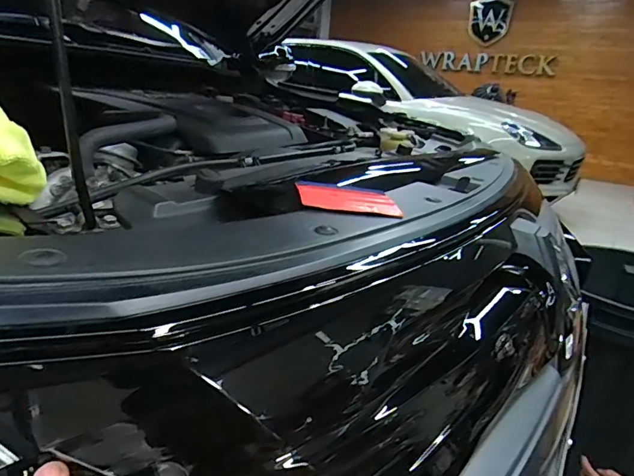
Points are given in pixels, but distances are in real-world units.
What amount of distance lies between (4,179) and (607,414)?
147.4 centimetres

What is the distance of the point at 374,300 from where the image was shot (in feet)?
3.044

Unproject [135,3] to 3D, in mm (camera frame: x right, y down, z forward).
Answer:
(-670, -864, 1650)

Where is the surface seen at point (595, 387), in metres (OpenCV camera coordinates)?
(0.757, 0.405, 1.215)

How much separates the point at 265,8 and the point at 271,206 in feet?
4.398

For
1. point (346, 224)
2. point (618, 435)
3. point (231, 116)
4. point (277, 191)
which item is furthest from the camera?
point (618, 435)

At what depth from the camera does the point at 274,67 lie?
2058 mm

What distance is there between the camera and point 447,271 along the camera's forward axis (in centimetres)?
104.0

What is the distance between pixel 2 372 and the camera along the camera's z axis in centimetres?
19.6

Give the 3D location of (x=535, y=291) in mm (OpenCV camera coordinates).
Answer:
(244, 59, 500)

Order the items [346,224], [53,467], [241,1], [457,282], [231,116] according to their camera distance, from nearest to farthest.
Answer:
1. [53,467]
2. [346,224]
3. [231,116]
4. [457,282]
5. [241,1]

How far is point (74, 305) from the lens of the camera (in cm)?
22.3

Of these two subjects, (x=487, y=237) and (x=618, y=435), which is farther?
(x=618, y=435)

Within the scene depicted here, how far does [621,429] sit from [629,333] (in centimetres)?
40.0

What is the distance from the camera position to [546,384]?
0.461 m

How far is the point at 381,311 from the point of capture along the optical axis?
3.040ft

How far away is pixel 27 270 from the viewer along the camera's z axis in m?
0.232

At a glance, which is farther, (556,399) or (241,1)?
(241,1)

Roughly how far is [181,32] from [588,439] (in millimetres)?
1952

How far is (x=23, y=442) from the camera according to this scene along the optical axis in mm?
189

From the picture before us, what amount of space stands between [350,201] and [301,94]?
4.302 feet

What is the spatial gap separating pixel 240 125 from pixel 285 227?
563 millimetres

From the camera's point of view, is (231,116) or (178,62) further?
(178,62)
